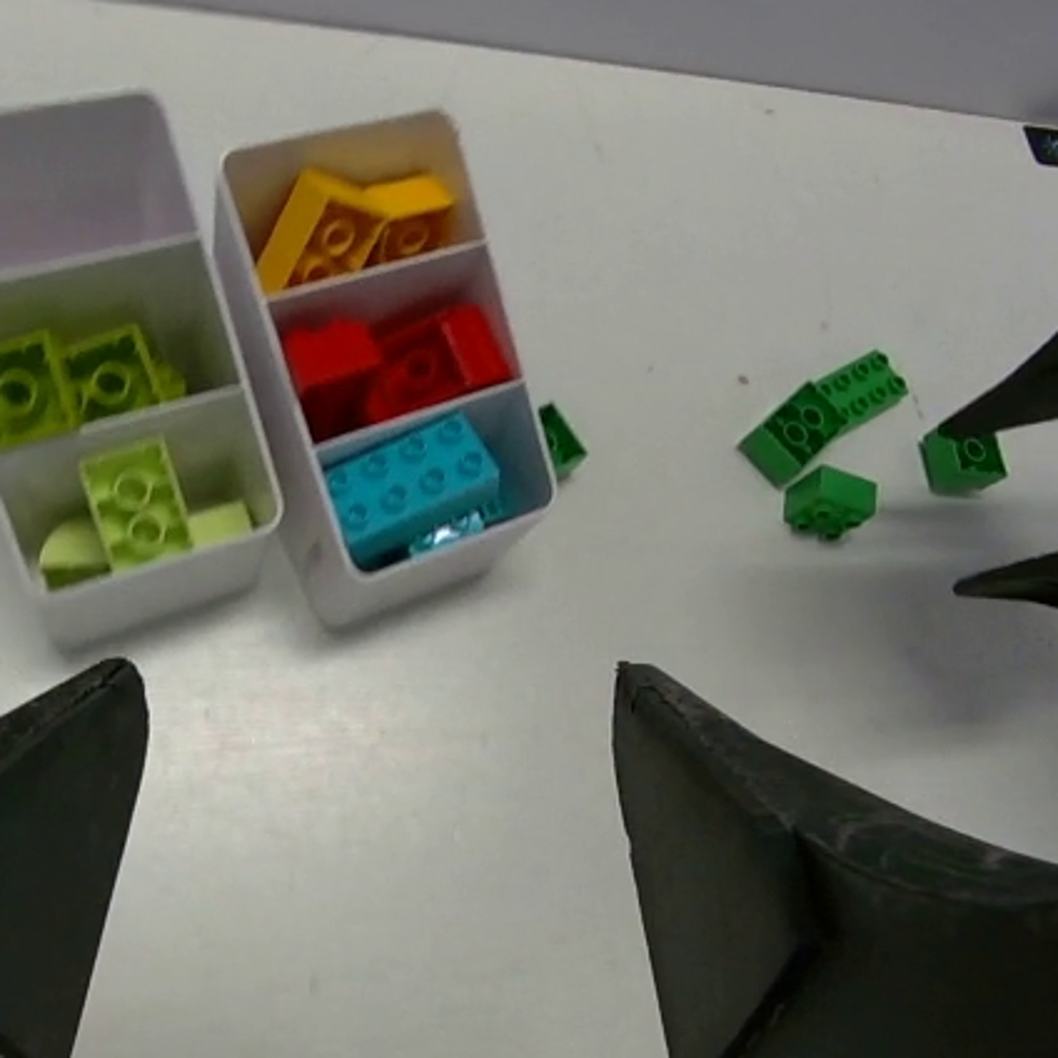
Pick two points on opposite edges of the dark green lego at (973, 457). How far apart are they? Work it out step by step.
Real span ≈ 4.2 cm
Edge pixels: (924, 469), (1002, 451)
Span in pixels = √((1002 - 924)² + (469 - 451)²) = 80 px
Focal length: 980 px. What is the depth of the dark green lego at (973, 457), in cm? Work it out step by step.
Depth = focal length · real span / span in pixels = 980 · 4.2 / 80 = 51.5 cm
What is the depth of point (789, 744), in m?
0.464
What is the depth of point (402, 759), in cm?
41.6
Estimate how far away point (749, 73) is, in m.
0.609
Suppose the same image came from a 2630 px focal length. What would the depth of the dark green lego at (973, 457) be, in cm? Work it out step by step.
Depth = focal length · real span / span in pixels = 2630 · 4.2 / 80 = 138.1 cm
